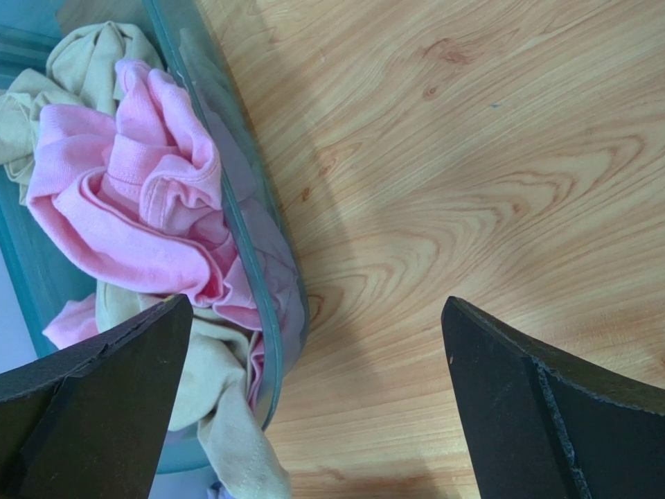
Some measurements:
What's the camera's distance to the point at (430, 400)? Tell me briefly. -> Roughly 26.1 cm.
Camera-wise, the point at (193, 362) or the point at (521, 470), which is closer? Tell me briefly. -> Should be the point at (521, 470).
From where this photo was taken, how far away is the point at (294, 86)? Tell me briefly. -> Depth: 28.0 cm.
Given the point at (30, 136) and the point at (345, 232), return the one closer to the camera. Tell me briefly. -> The point at (345, 232) is nearer.
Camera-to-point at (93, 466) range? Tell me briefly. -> The camera is 8.4 cm from the point at (93, 466).
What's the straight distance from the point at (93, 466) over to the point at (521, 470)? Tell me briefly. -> Around 8.6 cm.
